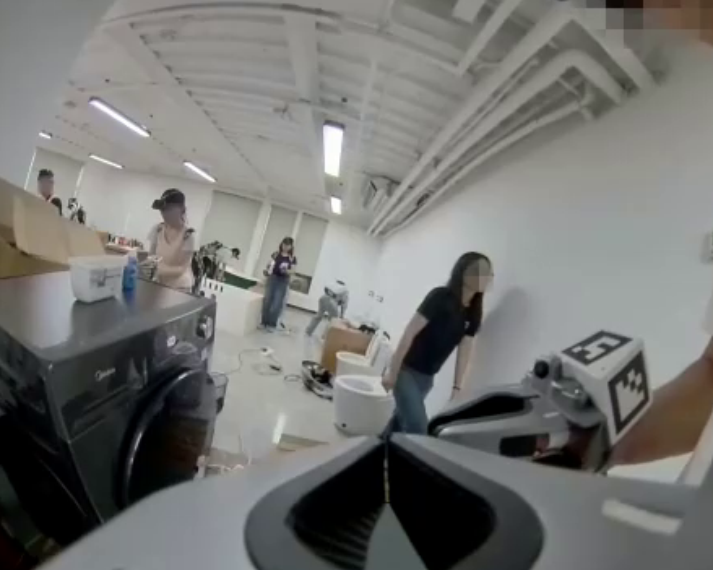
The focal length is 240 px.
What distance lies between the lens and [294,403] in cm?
214.3

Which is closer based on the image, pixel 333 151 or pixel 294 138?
pixel 333 151

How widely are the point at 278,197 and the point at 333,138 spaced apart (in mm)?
2944

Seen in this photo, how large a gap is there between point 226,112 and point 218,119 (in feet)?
1.01

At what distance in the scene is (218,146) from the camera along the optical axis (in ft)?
12.29

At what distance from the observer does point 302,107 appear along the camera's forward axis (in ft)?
6.71

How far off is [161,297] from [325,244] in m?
4.51

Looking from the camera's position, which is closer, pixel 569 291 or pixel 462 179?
pixel 569 291

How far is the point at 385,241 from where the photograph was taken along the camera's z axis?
5.12 metres

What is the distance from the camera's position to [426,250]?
2.93 m

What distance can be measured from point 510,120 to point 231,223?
16.090 feet

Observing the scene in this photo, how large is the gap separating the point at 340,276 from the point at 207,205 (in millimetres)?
3227

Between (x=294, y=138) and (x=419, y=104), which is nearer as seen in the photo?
(x=419, y=104)

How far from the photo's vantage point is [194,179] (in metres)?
4.76

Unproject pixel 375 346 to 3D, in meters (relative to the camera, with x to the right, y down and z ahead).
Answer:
(0.232, 0.746, 2.883)

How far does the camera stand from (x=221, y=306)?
3.46 m

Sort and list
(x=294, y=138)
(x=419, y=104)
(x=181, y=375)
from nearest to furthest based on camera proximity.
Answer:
1. (x=181, y=375)
2. (x=419, y=104)
3. (x=294, y=138)

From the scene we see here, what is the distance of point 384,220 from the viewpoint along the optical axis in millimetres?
4605

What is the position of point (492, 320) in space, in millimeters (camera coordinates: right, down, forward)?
(848, 208, 1375)

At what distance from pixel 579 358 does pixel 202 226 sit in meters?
5.92

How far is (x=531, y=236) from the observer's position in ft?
3.99

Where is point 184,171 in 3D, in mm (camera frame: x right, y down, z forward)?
(-3762, -2570, 4700)

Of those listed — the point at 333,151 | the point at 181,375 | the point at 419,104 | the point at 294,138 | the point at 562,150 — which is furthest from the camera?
the point at 294,138
